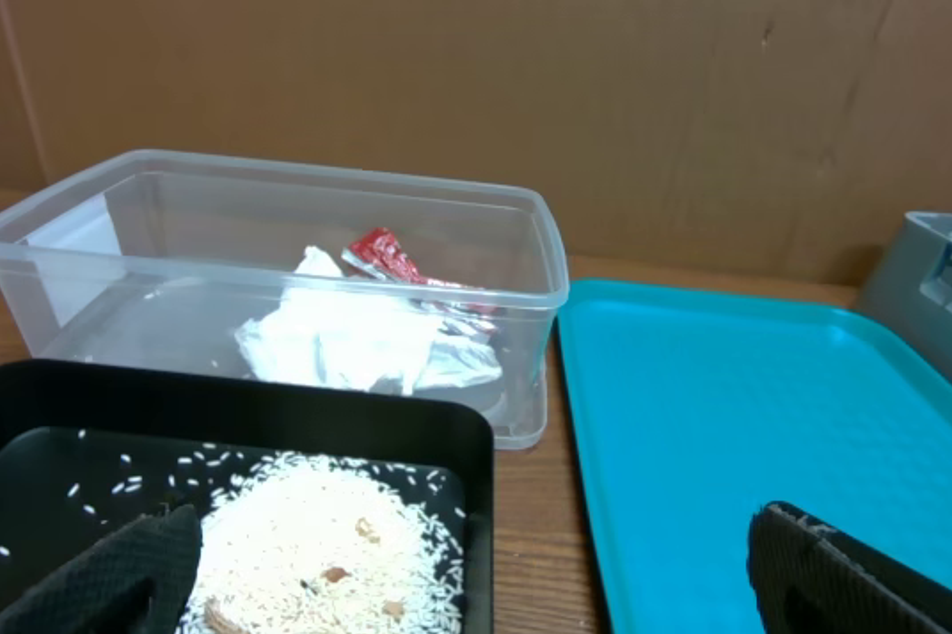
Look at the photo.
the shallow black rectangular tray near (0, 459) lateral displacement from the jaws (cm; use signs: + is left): +25.0
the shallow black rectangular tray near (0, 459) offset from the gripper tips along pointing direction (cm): 16.6
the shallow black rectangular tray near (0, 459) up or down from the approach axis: down
